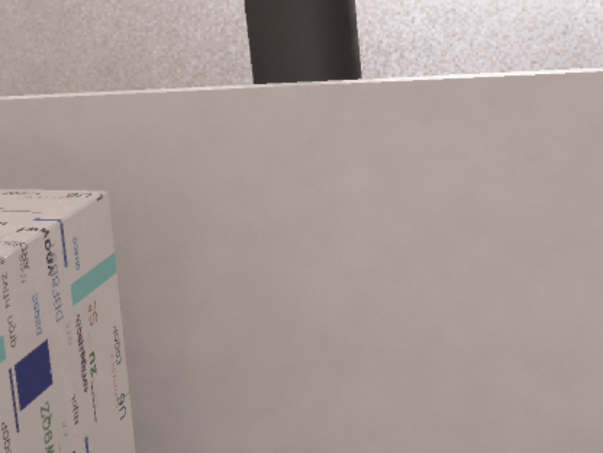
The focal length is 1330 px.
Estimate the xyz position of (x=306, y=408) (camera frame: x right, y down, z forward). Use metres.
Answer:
(0.002, 0.073, 0.540)

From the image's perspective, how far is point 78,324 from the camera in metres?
0.449

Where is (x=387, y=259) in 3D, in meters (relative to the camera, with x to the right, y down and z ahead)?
(0.033, 0.013, 0.518)

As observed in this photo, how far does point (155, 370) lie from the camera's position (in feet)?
1.782

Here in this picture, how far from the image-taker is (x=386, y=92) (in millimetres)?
499

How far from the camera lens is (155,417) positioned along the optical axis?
0.549 m

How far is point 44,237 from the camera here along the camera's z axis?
423 millimetres

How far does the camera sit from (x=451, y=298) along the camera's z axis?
1.704 feet

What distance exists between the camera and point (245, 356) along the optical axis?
53.7 cm

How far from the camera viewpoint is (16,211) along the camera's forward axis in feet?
1.472

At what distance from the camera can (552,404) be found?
0.527 metres
